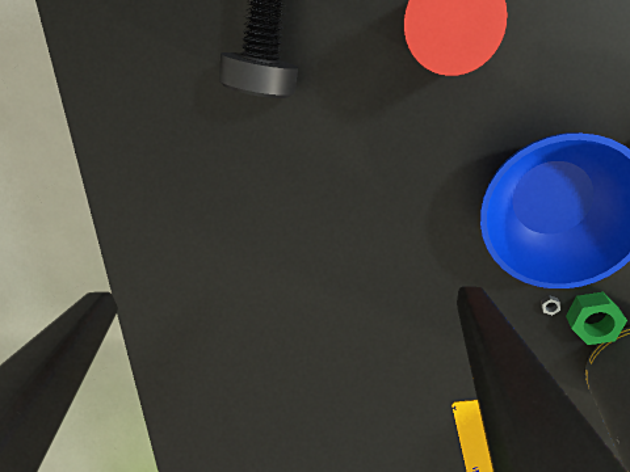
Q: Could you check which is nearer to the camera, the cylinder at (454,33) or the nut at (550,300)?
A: The cylinder.
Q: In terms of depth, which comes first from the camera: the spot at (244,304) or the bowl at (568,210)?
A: The bowl at (568,210).
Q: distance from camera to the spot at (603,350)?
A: 26.4 centimeters.
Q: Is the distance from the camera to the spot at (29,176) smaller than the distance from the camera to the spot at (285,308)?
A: No.
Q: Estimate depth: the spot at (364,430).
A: 34.3 centimeters.
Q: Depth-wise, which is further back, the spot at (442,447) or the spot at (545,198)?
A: The spot at (442,447).
